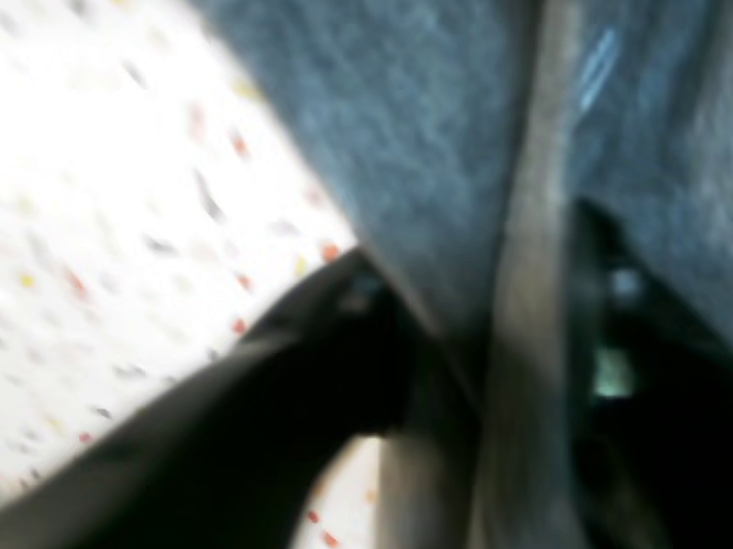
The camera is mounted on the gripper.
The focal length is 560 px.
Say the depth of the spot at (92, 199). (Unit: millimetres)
about 246 mm

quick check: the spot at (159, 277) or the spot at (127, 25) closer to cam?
the spot at (127, 25)

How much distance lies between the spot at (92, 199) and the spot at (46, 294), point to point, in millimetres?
about 65 mm

